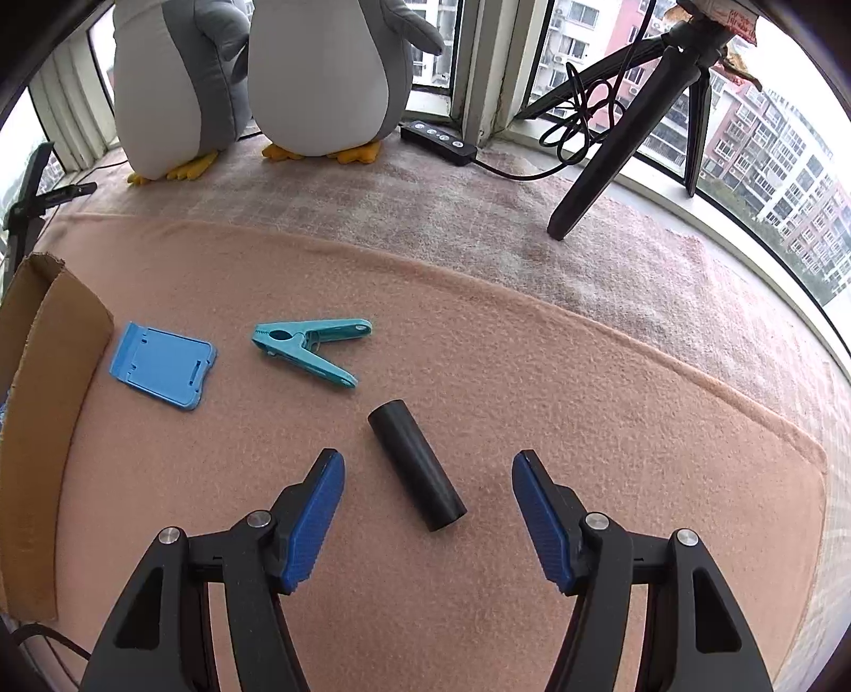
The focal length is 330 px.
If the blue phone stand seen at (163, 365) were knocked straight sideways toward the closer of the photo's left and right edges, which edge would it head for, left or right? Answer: left
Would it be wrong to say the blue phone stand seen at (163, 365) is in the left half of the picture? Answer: no
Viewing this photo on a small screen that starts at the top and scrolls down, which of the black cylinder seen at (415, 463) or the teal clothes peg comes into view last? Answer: the black cylinder
